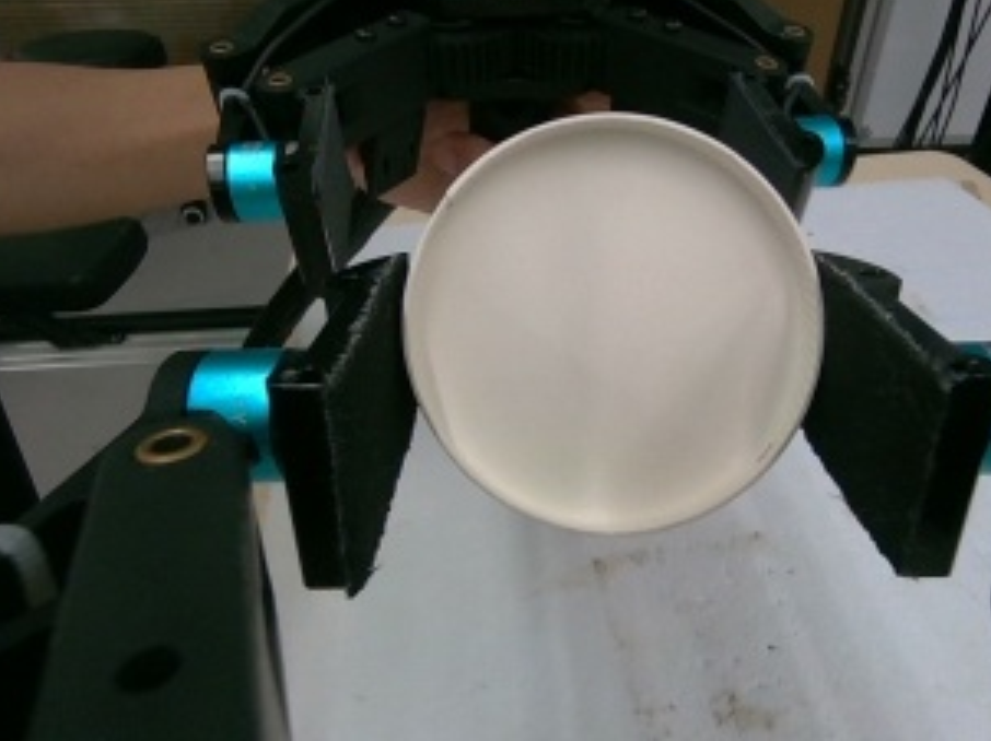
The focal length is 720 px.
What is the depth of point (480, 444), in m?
0.097
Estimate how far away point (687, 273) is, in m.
0.096
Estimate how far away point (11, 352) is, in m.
1.535
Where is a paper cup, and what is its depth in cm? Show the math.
Pixel: (611, 319)
Opposite edges: (611, 113), (611, 529)
Size in pixels = 529 − 113 = 416 px
Real size ≈ 5.6 cm
Distance from the camera = focal length × real size ÷ size in pixels = 720 × 5.6 ÷ 416 = 9.7 cm
